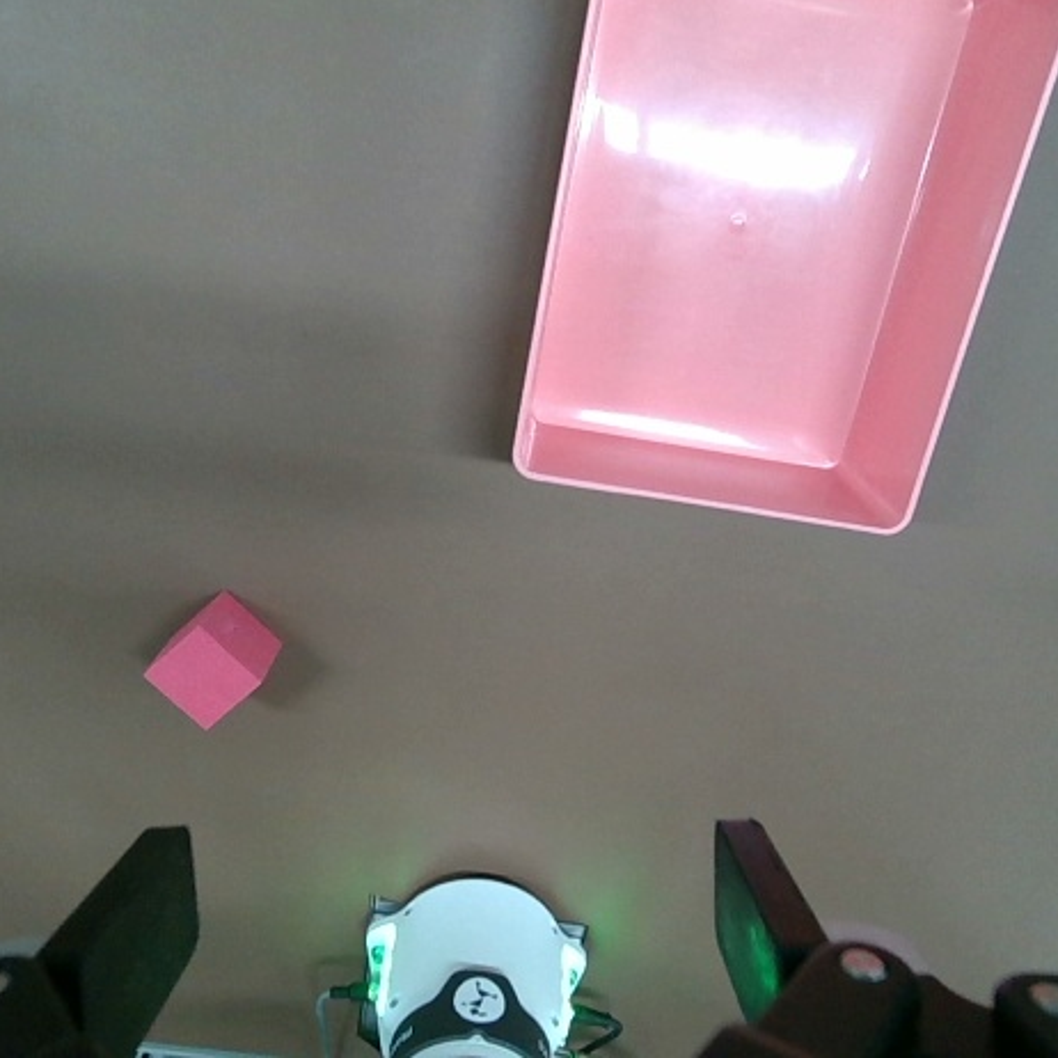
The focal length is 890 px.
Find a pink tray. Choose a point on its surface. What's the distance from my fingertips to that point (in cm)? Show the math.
Where the fingertips would meet: at (455, 834), depth: about 16.4 cm
Pink tray: at (800, 131), depth: about 54.8 cm
Ahead = object depth - fingertip depth = 54.8 - 16.4 = 38.4 cm
Right of the fingertips: about 18.9 cm
Down from the fingertips: about -29.7 cm
Straight-line distance = sqrt(ahead^2 + right^2 + down^2) = sqrt(38.4^2 + 18.9^2 + (-29.7)^2) = 52.1 cm
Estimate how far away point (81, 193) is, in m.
0.565
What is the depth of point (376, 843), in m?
0.738
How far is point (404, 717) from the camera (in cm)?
69.6
